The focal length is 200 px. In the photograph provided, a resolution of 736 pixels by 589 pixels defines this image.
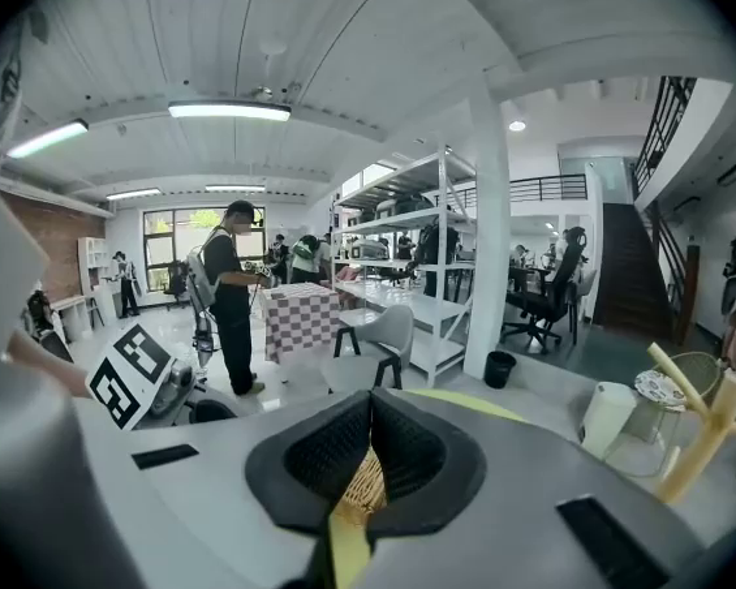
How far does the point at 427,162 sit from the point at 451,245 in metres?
0.679

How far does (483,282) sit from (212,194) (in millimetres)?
6184

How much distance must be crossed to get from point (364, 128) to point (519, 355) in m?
3.135

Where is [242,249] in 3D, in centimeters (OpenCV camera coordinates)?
(-347.7, -123.1, 489.8)

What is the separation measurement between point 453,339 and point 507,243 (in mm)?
1150

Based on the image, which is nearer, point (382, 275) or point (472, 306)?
point (472, 306)

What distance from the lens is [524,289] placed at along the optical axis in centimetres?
143.7

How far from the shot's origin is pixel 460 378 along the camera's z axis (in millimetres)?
1656

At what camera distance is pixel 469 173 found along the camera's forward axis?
1.477 metres

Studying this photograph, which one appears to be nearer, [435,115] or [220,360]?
[435,115]

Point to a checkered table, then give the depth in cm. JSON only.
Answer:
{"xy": [302, 316], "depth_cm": 161.1}

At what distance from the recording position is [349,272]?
12.339 ft

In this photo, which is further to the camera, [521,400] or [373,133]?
[373,133]

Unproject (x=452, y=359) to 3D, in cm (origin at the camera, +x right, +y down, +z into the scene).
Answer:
(81.9, 63.2, 177.1)

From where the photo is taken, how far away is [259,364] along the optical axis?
1.903 metres

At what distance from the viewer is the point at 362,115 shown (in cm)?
193.2

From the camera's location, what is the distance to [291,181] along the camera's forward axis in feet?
13.448

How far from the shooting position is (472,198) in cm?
611.0
